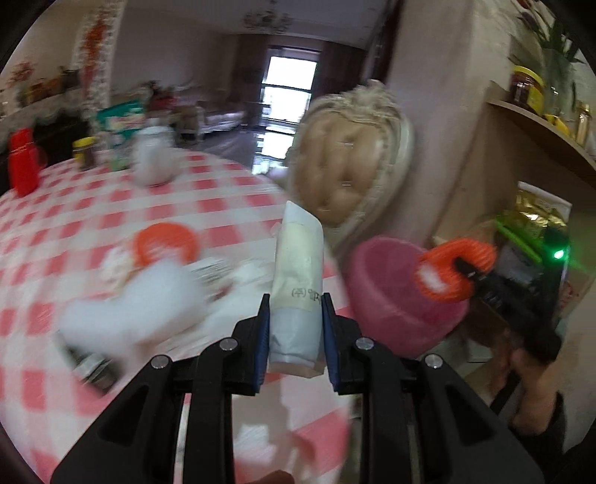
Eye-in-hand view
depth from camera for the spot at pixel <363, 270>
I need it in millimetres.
About 350 millimeters
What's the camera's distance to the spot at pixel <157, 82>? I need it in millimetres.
About 2605 millimeters
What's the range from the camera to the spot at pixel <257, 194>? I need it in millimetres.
About 531 millimeters
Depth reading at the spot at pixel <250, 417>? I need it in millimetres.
About 169 millimeters
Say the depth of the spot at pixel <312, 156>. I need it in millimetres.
About 762 millimeters
